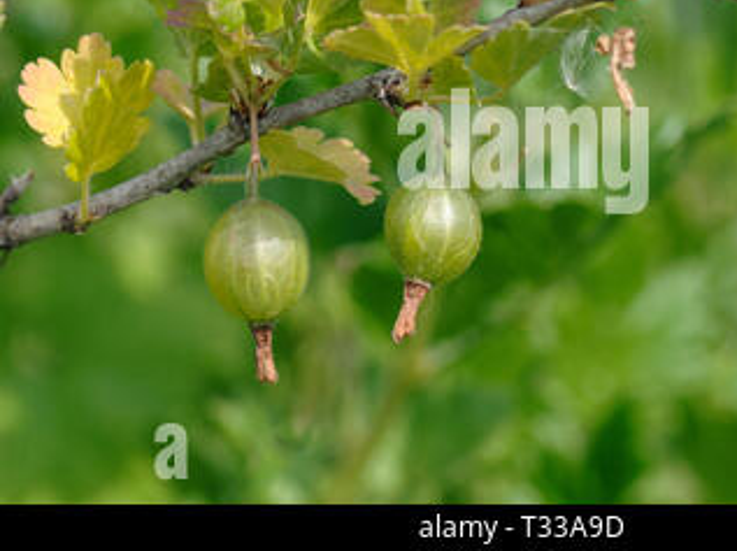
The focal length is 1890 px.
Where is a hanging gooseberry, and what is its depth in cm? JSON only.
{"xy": [256, 270], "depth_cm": 23.2}
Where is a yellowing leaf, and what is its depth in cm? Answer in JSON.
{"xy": [89, 105], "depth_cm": 23.7}
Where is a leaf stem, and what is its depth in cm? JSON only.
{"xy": [196, 101], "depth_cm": 24.3}
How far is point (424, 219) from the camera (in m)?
0.234
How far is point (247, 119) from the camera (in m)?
0.237
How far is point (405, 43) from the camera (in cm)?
22.5
